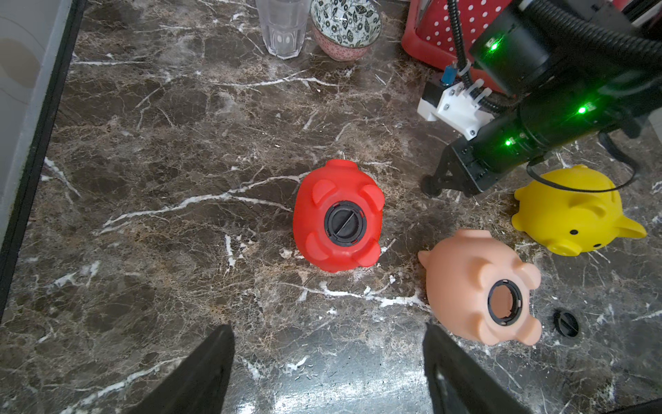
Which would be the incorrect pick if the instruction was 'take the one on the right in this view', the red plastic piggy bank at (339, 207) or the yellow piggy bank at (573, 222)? the red plastic piggy bank
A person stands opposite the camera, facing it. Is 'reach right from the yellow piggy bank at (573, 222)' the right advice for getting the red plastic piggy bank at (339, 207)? yes
